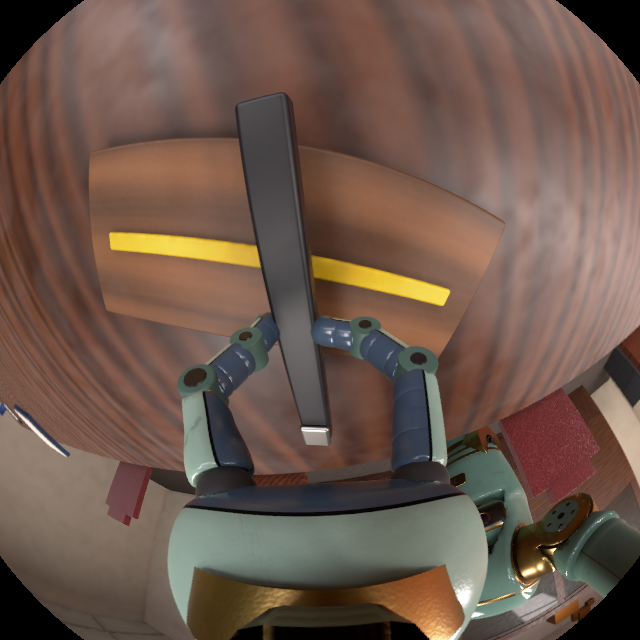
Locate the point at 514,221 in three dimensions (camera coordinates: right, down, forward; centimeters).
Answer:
(11.5, -5.8, 10.0)

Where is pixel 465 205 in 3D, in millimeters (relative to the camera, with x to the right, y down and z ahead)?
(66, -52, 86)

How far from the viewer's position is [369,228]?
9.4 cm

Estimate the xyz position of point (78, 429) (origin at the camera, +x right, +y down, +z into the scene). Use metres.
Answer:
(-0.511, 0.232, 0.281)

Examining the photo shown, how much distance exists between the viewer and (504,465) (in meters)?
0.289

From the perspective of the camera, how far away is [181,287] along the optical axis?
0.351 ft

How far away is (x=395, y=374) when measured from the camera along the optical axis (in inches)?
2.53

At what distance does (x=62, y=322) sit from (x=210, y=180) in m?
0.214

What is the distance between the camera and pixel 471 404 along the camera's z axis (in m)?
0.199

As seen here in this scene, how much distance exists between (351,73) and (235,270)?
4.22 inches

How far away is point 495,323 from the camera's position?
142mm

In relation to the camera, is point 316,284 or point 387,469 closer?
point 316,284

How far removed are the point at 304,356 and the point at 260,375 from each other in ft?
0.270

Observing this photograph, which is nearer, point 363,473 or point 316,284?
point 316,284

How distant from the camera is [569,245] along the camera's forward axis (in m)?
0.104

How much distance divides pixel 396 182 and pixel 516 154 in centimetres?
8.6

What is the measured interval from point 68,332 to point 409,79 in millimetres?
317

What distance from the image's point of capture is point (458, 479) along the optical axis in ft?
1.034

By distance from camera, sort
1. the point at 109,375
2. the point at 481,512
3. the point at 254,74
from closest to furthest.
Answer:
the point at 254,74 → the point at 109,375 → the point at 481,512

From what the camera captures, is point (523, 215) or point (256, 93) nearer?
point (256, 93)

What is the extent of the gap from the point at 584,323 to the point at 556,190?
0.175 meters

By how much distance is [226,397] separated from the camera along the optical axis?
0.216 feet

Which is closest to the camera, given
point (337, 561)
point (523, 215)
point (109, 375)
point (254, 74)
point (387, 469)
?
point (337, 561)
